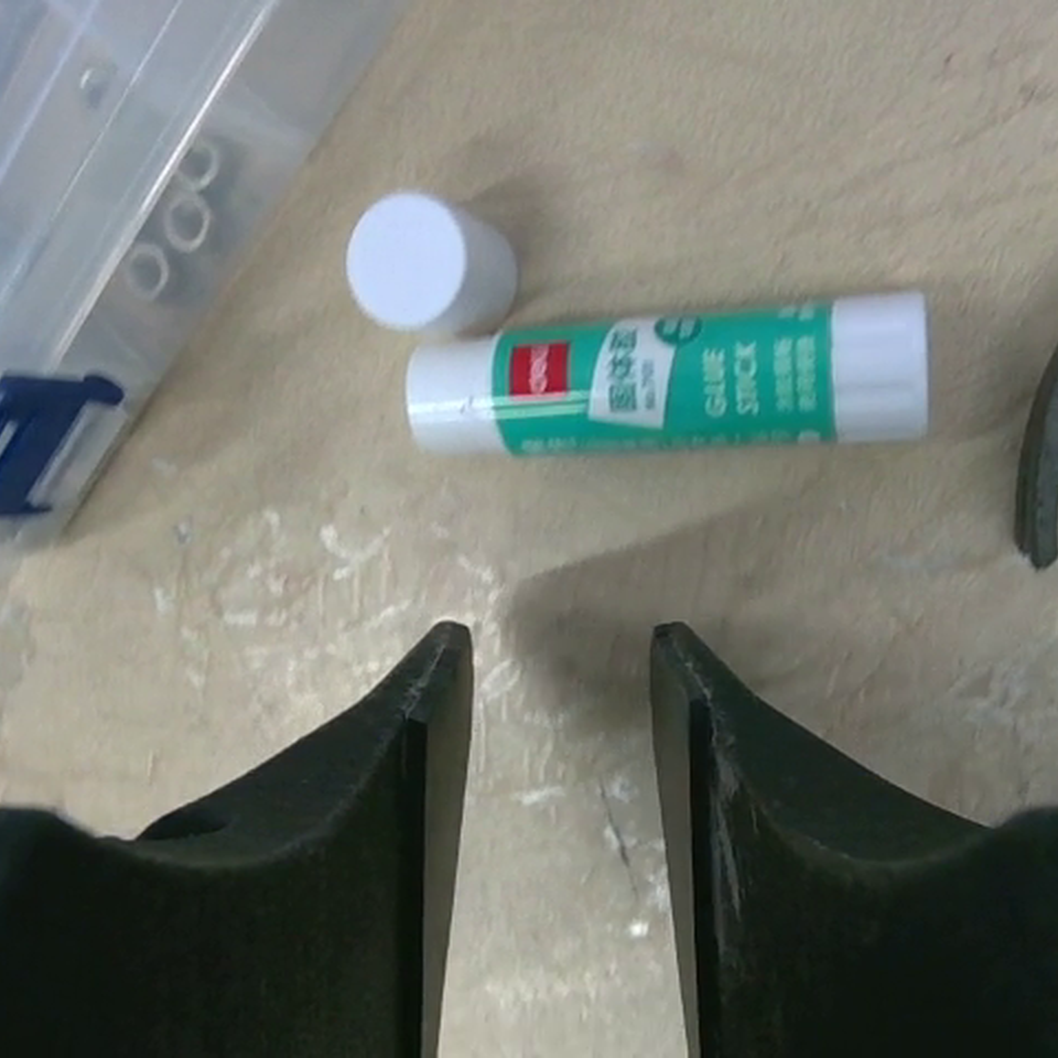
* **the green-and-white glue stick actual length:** 73 mm
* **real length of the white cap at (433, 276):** 26 mm
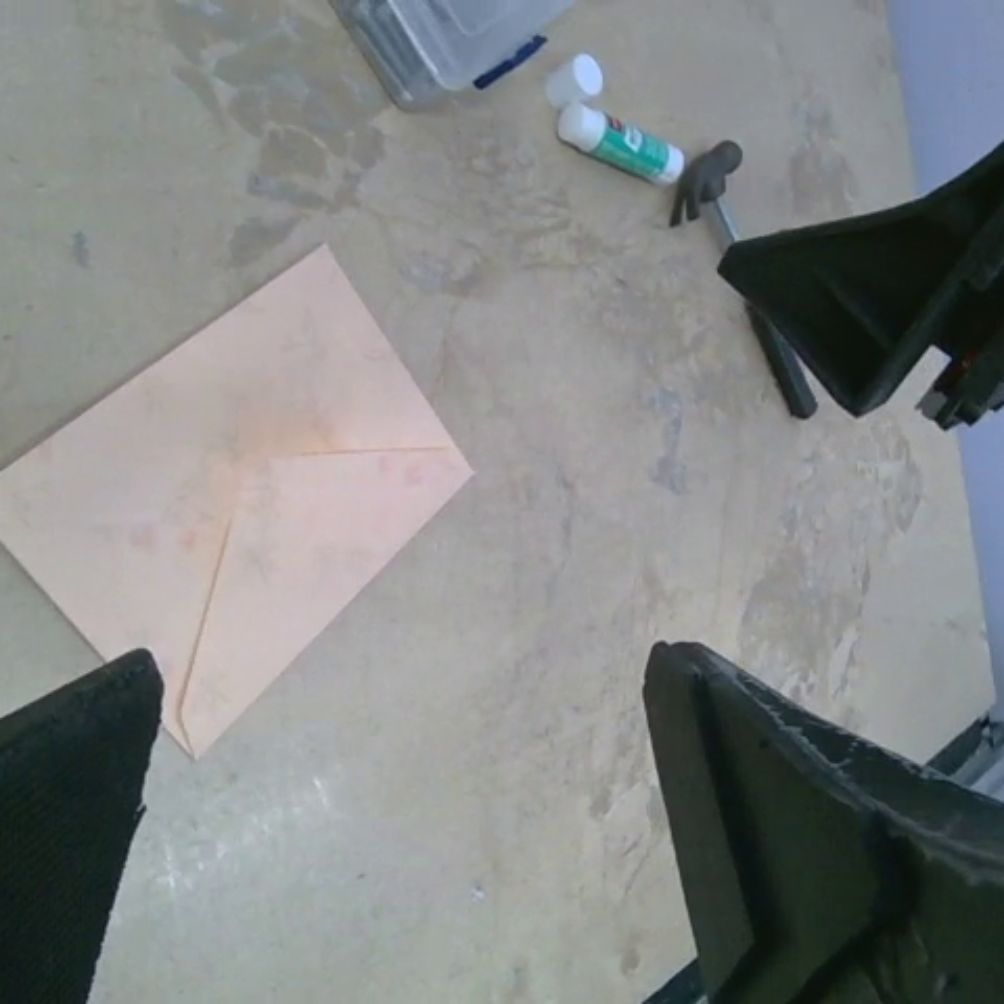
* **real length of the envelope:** 159 mm
